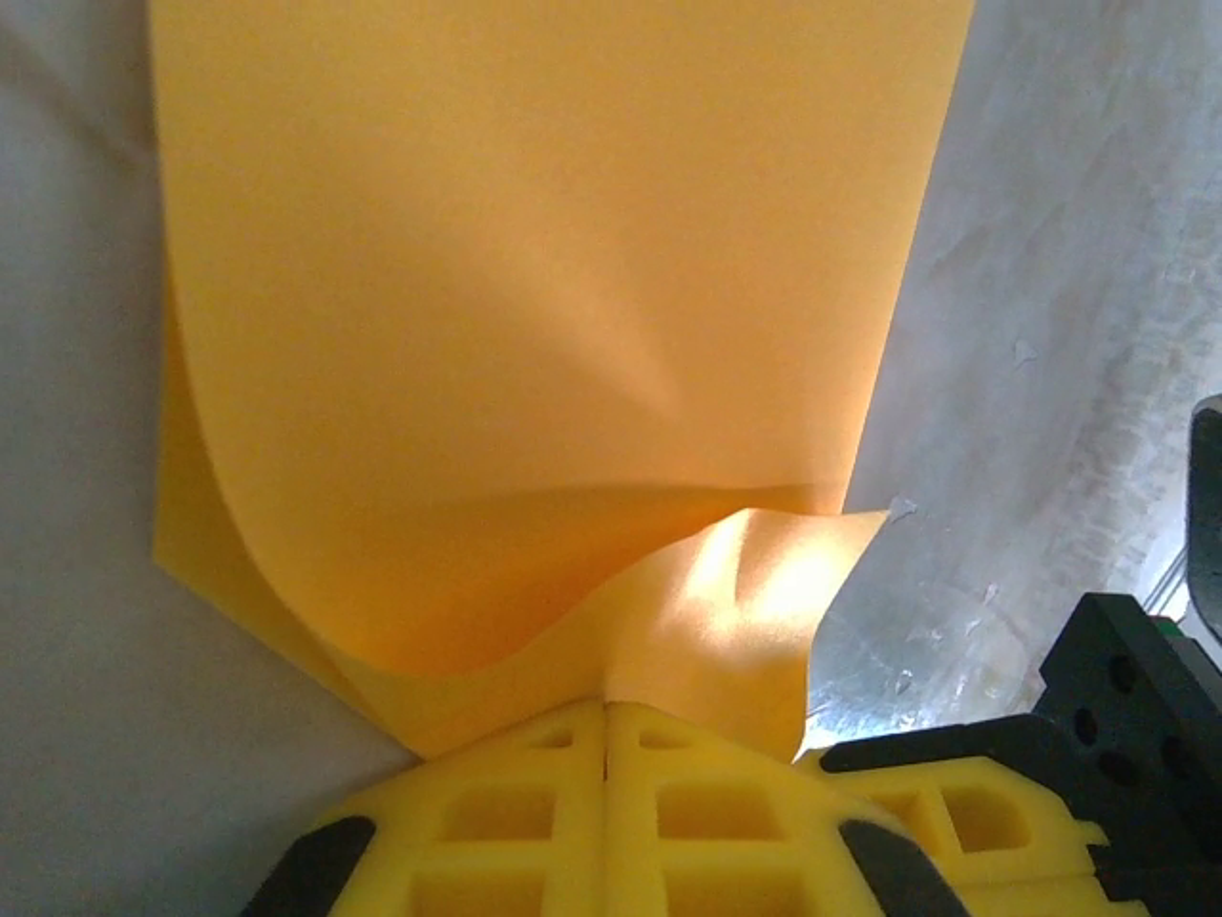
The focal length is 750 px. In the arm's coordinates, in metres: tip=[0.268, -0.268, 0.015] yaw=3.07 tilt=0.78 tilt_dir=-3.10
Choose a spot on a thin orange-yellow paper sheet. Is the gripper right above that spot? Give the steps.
Thin orange-yellow paper sheet: at (537, 276)
Where the gripper would land: (593, 730)
Gap right in the image ≈ -0.009 m
Gap up in the image ≈ 0.057 m
Image right, in the arm's axes = (cos(yaw), sin(yaw)) = (cos(3.07), sin(3.07)) = (-0.997, 0.072)
Image up, in the arm's axes = (-sin(yaw), cos(yaw)) = (-0.072, -0.997)
Move = gap right * image right + gap up * image up = -0.009 * (-0.997, 0.072) + 0.057 * (-0.072, -0.997) = (0.005, -0.057) m
Target = tip + move = (0.268, -0.268) + (0.005, -0.057) = (0.273, -0.325) m
Length of the move = sqrt(0.005^2 + (-0.057)^2) = 0.057 m
Lined up (within 0.02 m)? 0.057 >= 0.02, so no
